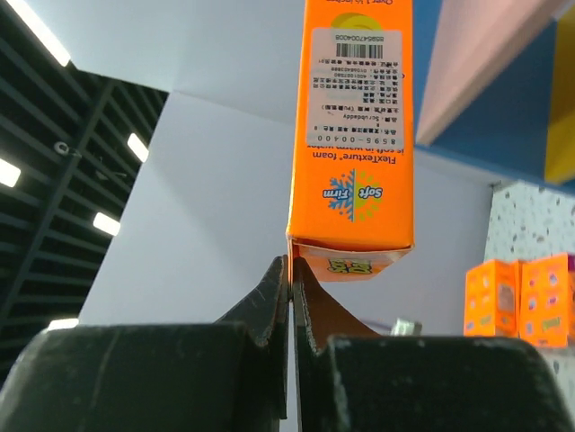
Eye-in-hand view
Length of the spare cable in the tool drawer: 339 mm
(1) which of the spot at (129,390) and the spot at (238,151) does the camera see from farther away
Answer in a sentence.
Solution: That's the spot at (238,151).
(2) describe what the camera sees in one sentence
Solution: An upside-down orange box with a white barcode label is right by the tips of a black gripper, with more orange boxes at the right and ceiling lights at the left.
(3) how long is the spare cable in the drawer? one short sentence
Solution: The spare cable is 339 mm long.
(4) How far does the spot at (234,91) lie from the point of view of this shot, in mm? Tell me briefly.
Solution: 877 millimeters.
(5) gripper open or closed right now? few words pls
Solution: Closed, or very nearly
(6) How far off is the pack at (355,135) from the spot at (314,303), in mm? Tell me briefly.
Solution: Best guess: 62 millimeters.
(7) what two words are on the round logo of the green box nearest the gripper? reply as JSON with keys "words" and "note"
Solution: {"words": ["Soft", "Firm"], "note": "the box is orange, not green"}
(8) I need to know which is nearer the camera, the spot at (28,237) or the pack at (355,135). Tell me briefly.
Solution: the pack at (355,135)
